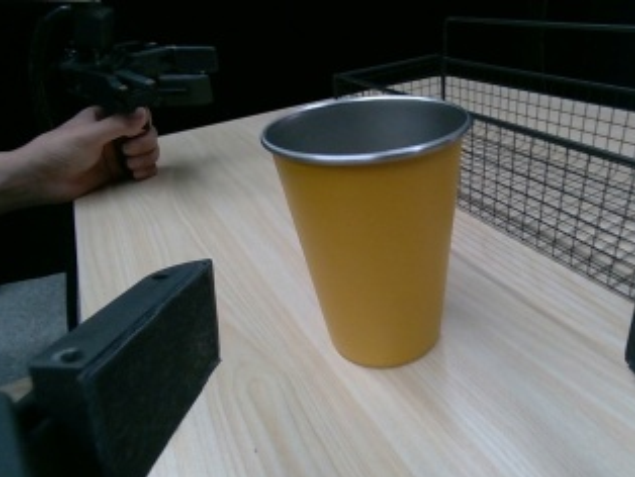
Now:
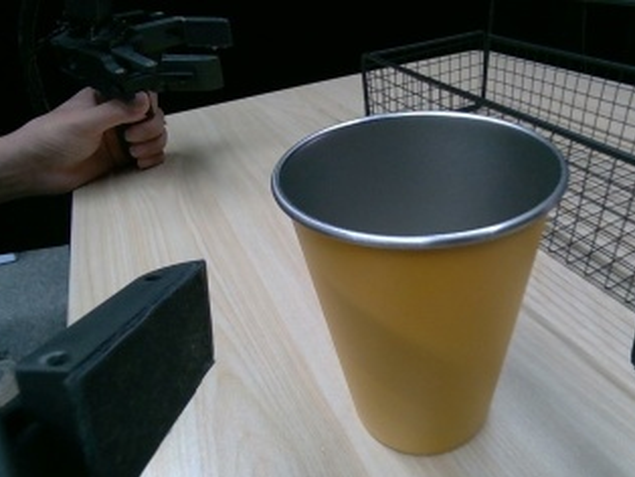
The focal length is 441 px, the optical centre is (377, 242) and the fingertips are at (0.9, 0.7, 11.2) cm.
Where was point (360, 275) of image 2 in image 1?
[327, 193]
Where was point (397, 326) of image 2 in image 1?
[358, 236]
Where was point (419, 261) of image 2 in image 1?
[369, 175]
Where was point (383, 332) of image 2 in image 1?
[348, 245]
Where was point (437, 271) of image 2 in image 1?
[383, 183]
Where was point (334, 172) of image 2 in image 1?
[308, 141]
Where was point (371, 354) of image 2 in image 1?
[340, 268]
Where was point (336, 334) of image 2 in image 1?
[313, 259]
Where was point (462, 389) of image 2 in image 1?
[412, 297]
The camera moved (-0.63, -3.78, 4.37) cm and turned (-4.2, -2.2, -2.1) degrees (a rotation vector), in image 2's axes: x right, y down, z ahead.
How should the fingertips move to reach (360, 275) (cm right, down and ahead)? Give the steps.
In image 1: (327, 193)
Lens distortion: small
Corrected for the turn = (327, 193) rotated by (4.2, 2.2, 2.1) degrees = (346, 159)
Shift in y = 159 - 275 = -116 px
Pixels from centre = 159 - 242 = -83 px
Depth = (focal length × move down - pixels from centre × move ahead) / shift = (441 × (-3.78) - (-83) × 4.37) / (-116) = (-1666.98 - (-362.71)) / (-116) = -1304.27 / (-116) = 11.2 cm
Right of the camera = (x - centre x) × depth / focal length = (360 - 377) × 11.2 / 441 = -0.4 cm
Down from the camera = (y - centre y) × depth / focal length = (275 - 242) × 11.2 / 441 = 0.8 cm
From the fingertips = (right, down, depth) - fingertips = (-0.4, 0.8, 11.2) - (0.9, 0.7, 11.2) = (-1.3, 0.1, 0.0) cm
Between the fingers? yes
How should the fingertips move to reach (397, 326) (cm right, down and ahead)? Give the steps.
In image 1: (358, 236)
Lens distortion: small
Corrected for the turn = (358, 236) rotated by (4.2, 2.2, 2.1) degrees = (376, 203)
Shift in y = 203 - 326 = -123 px
Pixels from centre = 203 - 242 = -39 px
Depth = (focal length × move down - pixels from centre × move ahead) / shift = (441 × (-3.78) - (-39) × 4.37) / (-123) = (-1666.98 - (-170.43)) / (-123) = -1496.55 / (-123) = 12.2 cm
Right of the camera = (x - centre x) × depth / focal length = (397 - 377) × 12.2 / 441 = 0.6 cm
Down from the camera = (y - centre y) × depth / focal length = (326 - 242) × 12.2 / 441 = 2.3 cm
From the fingertips = (right, down, depth) - fingertips = (0.6, 2.3, 12.2) - (0.9, 0.7, 11.2) = (-0.3, 1.6, 1.0) cm
Between the fingers? no
